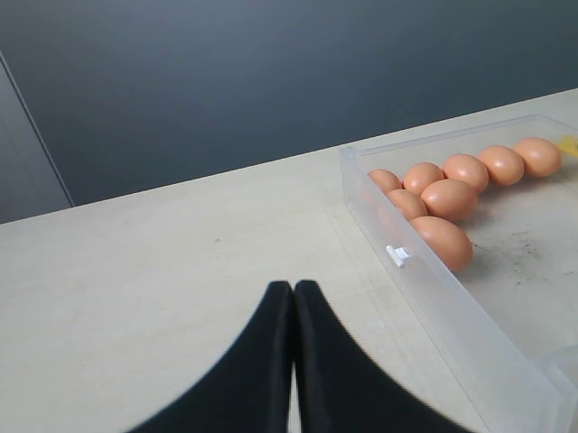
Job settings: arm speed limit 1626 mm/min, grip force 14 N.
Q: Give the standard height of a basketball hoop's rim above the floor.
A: 10 feet (about 3.05 m)
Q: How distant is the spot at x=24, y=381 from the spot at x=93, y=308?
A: 8.2 centimeters
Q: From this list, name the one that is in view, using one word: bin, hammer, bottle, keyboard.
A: Bin
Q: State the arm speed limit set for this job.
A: The arm speed limit is 1626 mm/min.
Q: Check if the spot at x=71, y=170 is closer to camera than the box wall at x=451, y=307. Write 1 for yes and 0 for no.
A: 0
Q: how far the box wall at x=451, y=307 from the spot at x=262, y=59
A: 81.0 centimeters
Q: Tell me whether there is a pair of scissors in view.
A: No, there are no scissors in view.
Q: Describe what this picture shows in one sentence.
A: A dark gripper tip points over a pale tabletop toward a shallow, light-colored open bin holding several smooth, orange-brown egg-shaped objects.
